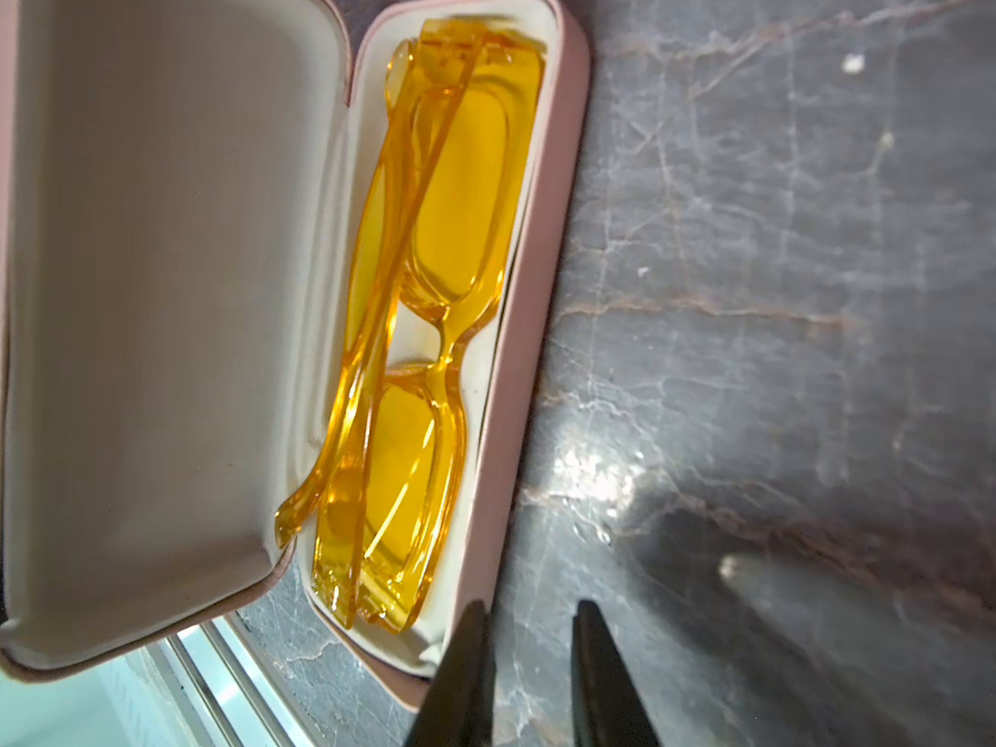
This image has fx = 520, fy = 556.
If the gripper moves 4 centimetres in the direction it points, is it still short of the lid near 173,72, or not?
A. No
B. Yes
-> B. Yes
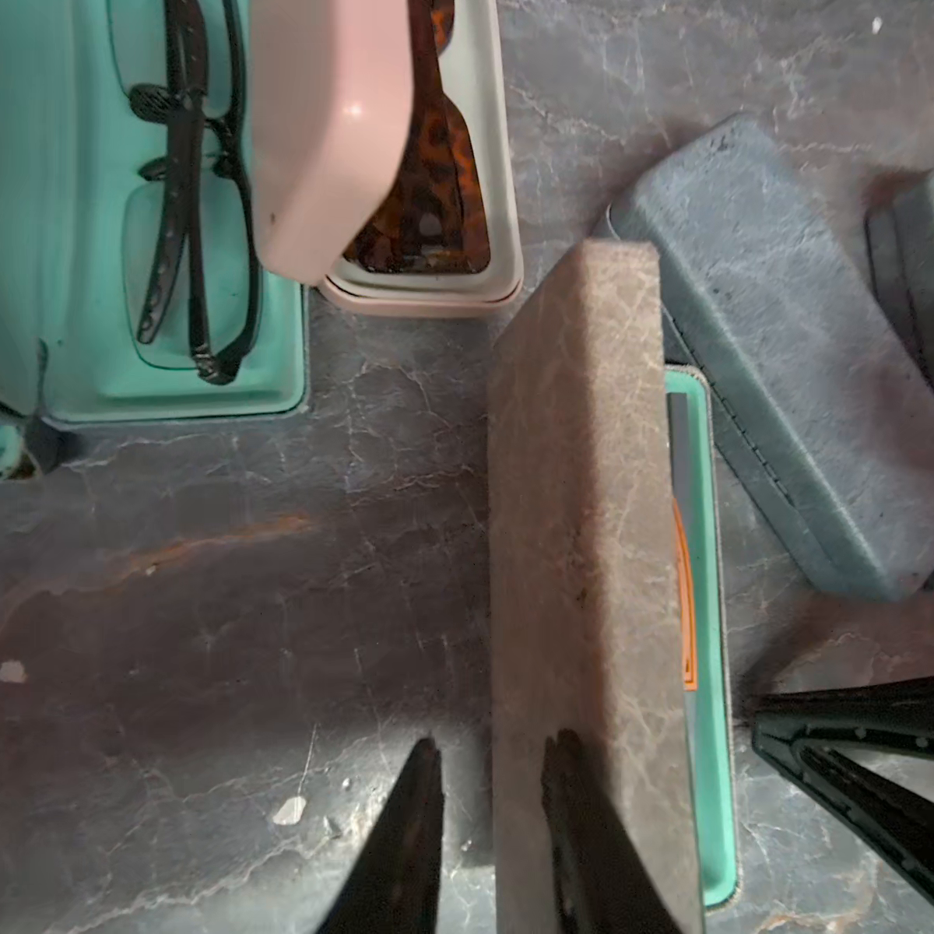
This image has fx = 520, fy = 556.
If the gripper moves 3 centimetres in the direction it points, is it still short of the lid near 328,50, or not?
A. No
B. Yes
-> B. Yes
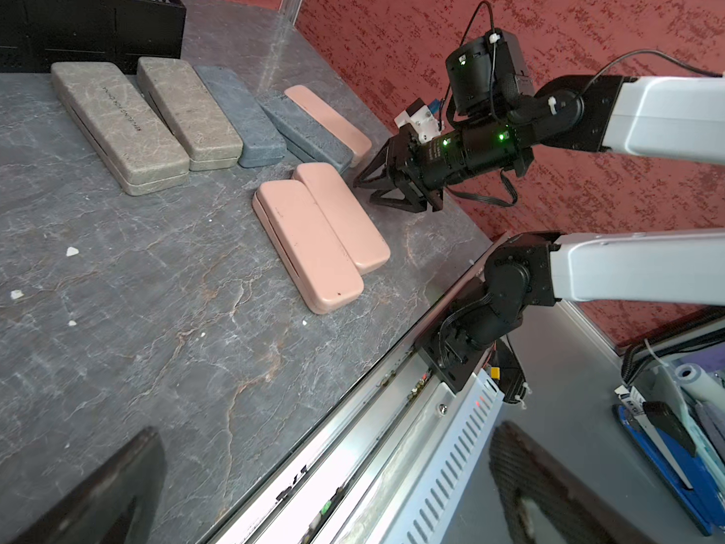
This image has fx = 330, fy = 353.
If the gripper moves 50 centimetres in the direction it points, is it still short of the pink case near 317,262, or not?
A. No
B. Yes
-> A. No
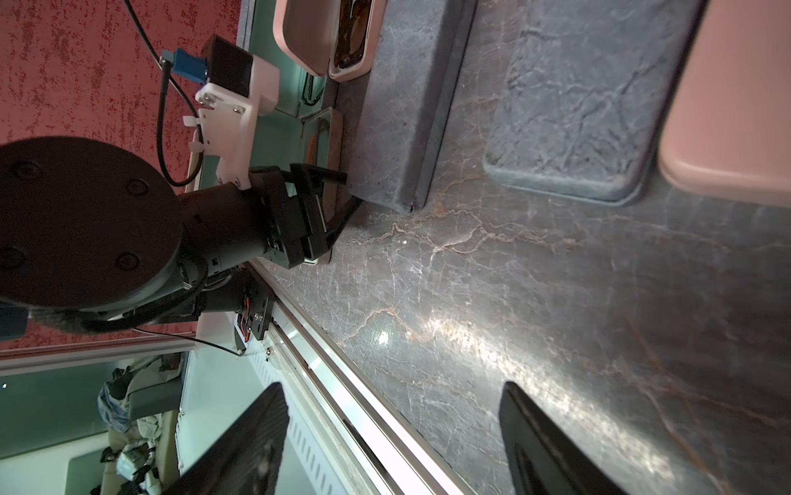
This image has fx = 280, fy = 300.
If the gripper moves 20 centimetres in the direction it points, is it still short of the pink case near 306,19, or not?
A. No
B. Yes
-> B. Yes
